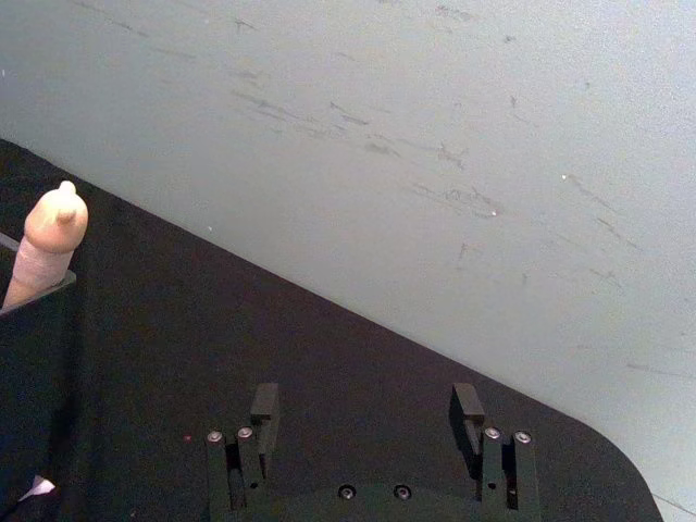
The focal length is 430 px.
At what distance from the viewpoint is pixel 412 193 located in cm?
39.8

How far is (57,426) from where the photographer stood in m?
0.245

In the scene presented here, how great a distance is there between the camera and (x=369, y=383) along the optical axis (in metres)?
0.364

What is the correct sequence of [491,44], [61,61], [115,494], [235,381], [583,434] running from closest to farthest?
[115,494] < [235,381] < [491,44] < [583,434] < [61,61]

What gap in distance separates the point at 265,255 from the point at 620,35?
36.4 cm

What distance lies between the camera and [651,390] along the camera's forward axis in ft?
1.319

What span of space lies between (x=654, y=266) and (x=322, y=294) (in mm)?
307

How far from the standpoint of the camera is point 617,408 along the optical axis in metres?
0.418

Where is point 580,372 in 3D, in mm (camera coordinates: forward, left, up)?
(415, -228, -108)

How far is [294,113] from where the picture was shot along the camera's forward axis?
402 mm

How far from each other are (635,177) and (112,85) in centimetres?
50.2

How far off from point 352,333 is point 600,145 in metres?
0.268

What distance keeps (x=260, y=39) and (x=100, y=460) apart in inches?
13.85

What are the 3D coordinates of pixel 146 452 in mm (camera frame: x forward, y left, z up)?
(250, 118, -113)

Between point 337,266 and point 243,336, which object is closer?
point 243,336

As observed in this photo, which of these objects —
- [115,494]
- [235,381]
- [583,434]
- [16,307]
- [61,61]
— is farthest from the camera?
[61,61]

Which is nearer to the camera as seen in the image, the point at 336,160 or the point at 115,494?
the point at 115,494

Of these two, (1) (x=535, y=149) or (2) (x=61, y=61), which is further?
(2) (x=61, y=61)

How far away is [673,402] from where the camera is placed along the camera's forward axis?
40.1 centimetres

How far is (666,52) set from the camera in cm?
31.1

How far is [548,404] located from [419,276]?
0.621 feet

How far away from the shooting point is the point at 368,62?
368 mm

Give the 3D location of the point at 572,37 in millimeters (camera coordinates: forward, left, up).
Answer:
(322, -172, 171)
